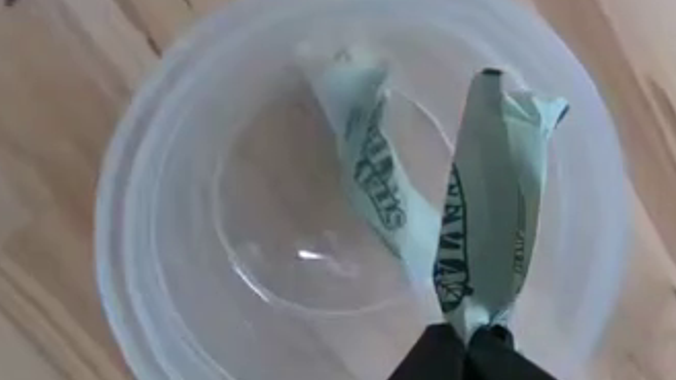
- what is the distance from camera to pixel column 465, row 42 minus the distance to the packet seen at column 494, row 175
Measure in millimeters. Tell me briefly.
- 77 mm more distance.
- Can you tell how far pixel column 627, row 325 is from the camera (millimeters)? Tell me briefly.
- Roughly 198 mm.
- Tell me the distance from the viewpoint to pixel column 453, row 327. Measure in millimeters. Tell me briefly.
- I'd estimate 104 mm.
